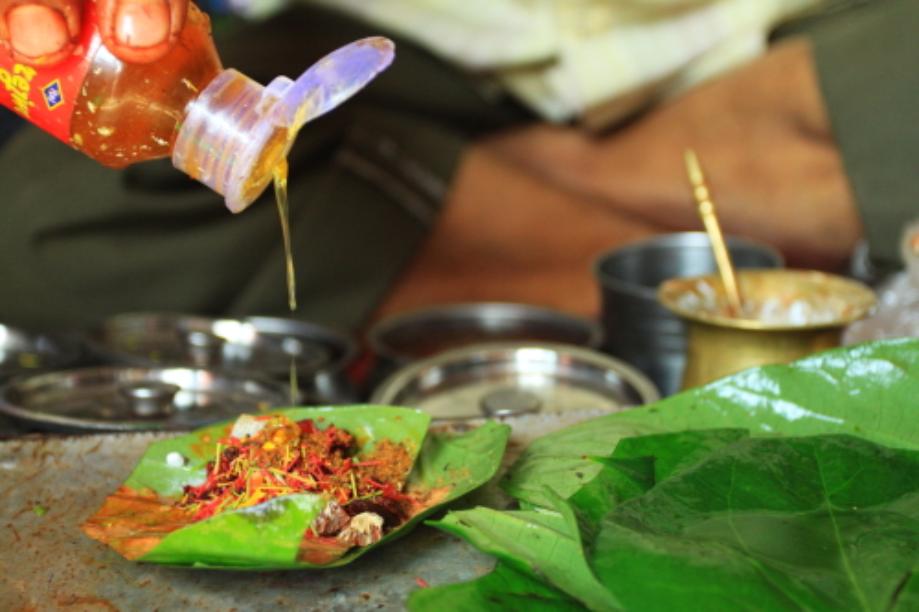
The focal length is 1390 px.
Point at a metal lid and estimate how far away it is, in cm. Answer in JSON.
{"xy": [515, 383], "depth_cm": 56.1}
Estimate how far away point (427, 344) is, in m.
0.640
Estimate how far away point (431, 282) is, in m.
0.730
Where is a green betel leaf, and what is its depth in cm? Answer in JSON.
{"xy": [293, 513], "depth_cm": 37.0}
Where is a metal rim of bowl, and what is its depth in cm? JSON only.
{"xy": [513, 346], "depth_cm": 56.7}
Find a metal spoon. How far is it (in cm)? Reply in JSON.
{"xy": [714, 232], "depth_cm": 53.0}
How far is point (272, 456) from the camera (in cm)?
39.3
